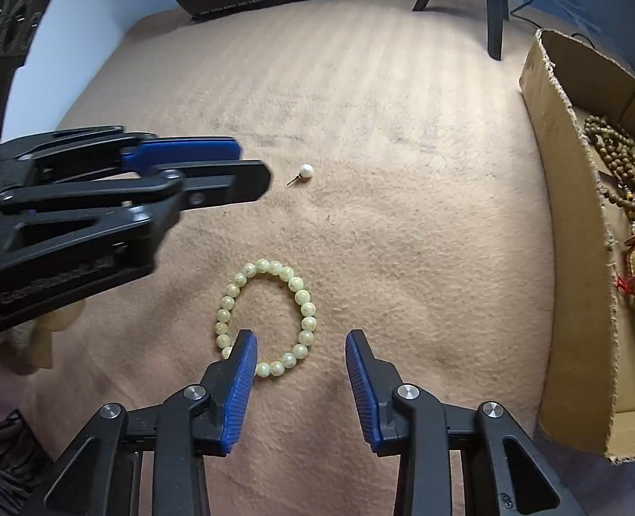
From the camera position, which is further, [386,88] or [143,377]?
[386,88]

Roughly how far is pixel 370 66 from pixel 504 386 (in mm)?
245

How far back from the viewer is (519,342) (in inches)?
4.71

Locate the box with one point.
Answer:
(590, 280)

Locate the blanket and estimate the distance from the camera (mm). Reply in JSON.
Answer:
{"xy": [401, 115], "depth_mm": 177}

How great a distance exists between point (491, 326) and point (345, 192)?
0.110 m

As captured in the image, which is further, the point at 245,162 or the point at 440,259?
the point at 440,259

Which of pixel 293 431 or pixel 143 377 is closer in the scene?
pixel 293 431

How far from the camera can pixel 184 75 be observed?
0.257 meters

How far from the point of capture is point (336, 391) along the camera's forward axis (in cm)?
13.2

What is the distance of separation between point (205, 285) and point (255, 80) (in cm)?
18.7

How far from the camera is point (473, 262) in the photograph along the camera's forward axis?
138mm

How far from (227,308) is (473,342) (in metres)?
0.132

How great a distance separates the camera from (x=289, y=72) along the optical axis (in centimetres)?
21.6

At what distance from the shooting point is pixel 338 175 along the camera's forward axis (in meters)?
0.170

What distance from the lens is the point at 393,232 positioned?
0.498ft

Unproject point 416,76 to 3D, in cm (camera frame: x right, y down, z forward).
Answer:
(8.1, -14.5, 18.9)

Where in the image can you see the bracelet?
(303, 296)

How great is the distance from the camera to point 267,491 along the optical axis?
11.9cm

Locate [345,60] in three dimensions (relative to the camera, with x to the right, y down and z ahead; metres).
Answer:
(0.026, -0.171, 0.209)
